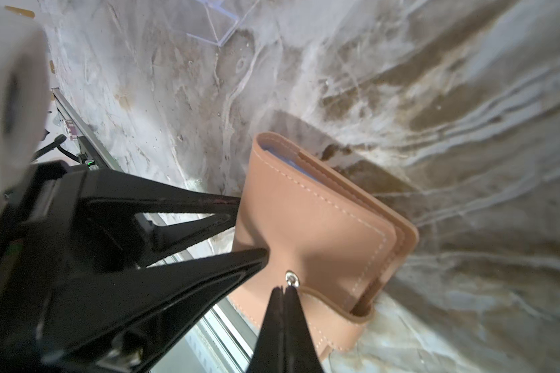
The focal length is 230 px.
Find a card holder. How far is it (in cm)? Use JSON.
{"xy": [318, 222], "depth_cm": 9.0}
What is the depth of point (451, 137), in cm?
7.0
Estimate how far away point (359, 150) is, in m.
0.090
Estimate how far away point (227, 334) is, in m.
0.213
